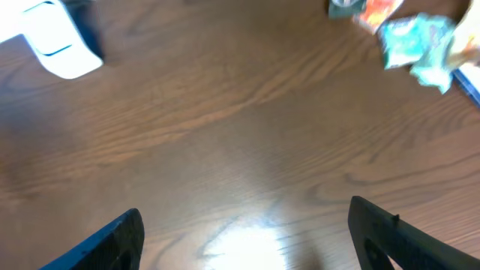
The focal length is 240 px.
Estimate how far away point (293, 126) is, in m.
0.46
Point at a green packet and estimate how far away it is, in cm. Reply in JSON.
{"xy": [400, 33], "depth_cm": 42.1}
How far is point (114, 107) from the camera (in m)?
0.50
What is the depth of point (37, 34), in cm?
44.2
